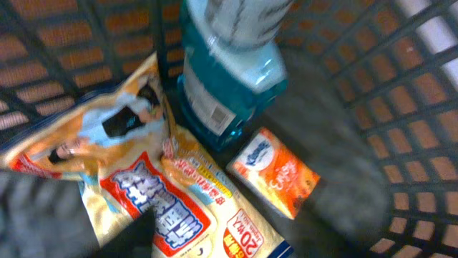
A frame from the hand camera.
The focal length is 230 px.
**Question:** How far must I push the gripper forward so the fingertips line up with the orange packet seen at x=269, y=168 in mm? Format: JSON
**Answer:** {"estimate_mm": 101}

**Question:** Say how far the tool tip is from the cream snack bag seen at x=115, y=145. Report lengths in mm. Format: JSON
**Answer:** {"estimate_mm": 103}

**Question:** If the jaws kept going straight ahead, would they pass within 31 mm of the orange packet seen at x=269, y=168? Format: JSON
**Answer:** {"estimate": false}

